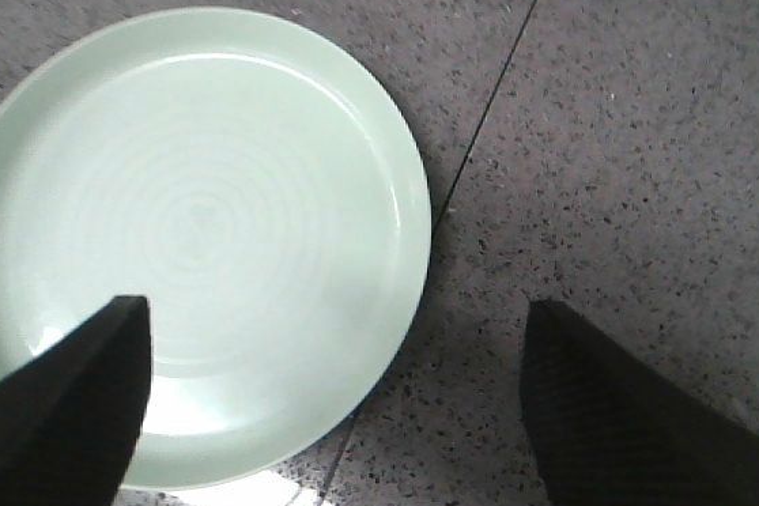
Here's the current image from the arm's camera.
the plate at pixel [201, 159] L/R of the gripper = left
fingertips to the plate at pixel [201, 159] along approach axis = 16.9 cm
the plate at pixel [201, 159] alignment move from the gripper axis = 5.7 cm left; 2.4 cm down
